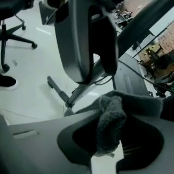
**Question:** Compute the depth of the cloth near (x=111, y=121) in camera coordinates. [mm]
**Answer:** Approx. 77 millimeters.

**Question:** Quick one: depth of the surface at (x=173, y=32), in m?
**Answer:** Approx. 1.242 meters.

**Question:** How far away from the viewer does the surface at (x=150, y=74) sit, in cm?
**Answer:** Approx. 200.0 centimeters.

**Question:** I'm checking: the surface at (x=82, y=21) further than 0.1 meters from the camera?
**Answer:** No.

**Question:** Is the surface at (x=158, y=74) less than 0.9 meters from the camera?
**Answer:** No.

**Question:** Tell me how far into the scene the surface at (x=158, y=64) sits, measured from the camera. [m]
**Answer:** Approx. 1.542 meters.

